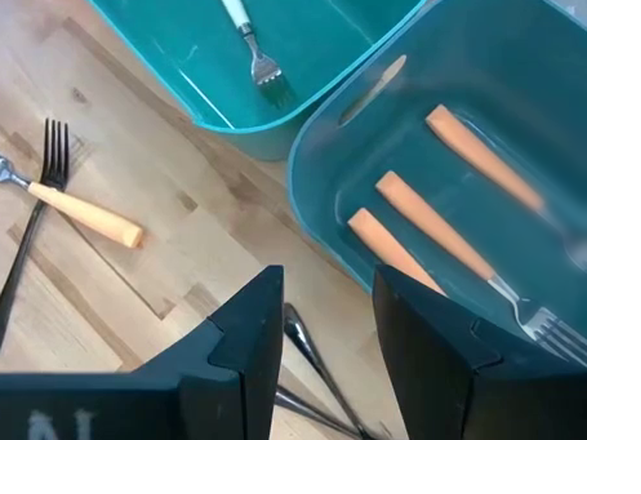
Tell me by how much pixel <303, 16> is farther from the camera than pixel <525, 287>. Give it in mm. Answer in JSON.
{"answer_mm": 54}
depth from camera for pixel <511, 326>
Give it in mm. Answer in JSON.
{"answer_mm": 305}
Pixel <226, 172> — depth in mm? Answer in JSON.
{"answer_mm": 353}
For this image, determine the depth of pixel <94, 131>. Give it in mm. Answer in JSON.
{"answer_mm": 371}
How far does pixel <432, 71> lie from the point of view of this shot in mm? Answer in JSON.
{"answer_mm": 294}
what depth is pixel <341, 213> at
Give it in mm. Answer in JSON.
{"answer_mm": 332}
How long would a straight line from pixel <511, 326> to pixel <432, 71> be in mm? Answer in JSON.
{"answer_mm": 193}
